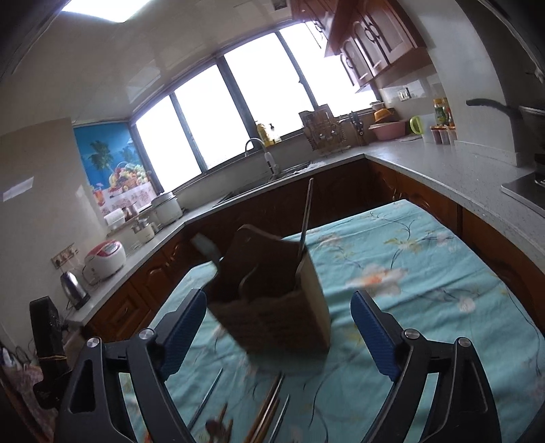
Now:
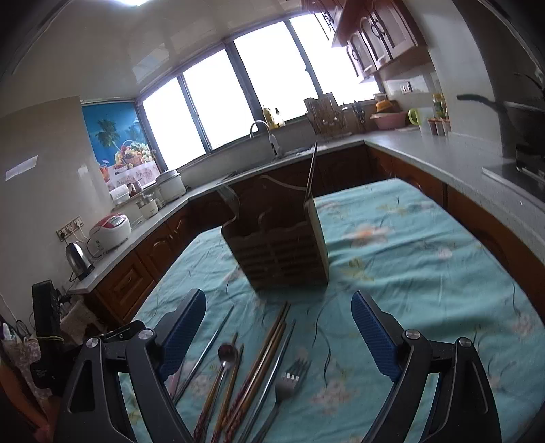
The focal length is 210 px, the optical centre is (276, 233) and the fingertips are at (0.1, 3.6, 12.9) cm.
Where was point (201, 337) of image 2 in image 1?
[189, 402]
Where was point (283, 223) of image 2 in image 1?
[271, 289]
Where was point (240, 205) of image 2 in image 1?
[221, 261]
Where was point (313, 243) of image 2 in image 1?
[307, 314]
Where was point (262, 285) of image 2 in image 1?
[253, 348]
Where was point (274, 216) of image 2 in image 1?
[260, 281]
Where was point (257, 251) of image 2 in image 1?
[242, 320]
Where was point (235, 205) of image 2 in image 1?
[216, 260]
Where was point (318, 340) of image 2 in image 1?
[315, 422]
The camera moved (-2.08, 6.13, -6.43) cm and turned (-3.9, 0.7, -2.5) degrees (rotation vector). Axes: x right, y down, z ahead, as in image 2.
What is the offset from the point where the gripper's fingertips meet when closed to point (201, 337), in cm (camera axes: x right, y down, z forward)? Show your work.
In image 1: (189, 402)
Lens distortion: too large to triangulate
Depth ~ 29.4 cm
Right of the camera ~ -12.2 cm
Down from the camera ~ 16.9 cm
From the fingertips = (right, down, depth) - fingertips = (-12.2, 16.9, 29.4) - (0.1, 3.6, 12.9) = (-12.3, 13.3, 16.5) cm
Between the fingers? no
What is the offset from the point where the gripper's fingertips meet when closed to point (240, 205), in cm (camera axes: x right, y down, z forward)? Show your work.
In image 1: (221, 261)
Lens distortion: small
Without the rotation = (221, 261) rotated by (3.9, -0.7, 2.5) degrees = (218, 244)
Shift in y = 244 - 205 = 39 px
Pixels from centre = 244 - 233 = 11 px
Depth = (focal length * move down - pixels from centre * move ahead) / shift = (210 * 6.13 - 11 * (-6.43)) / 39 = (1287.3 - (-70.73)) / 39 = 1358.03 / 39 = 34.8 cm
Right of the camera = (x - centre x) * depth / focal length = (240 - 276) * 34.8 / 210 = -6.0 cm
Down from the camera = (y - centre y) * depth / focal length = (205 - 233) * 34.8 / 210 = -4.6 cm
From the fingertips = (right, down, depth) - fingertips = (-6.0, -4.6, 34.8) - (0.1, 3.6, 12.9) = (-6.1, -8.2, 21.9) cm
Between the fingers? no
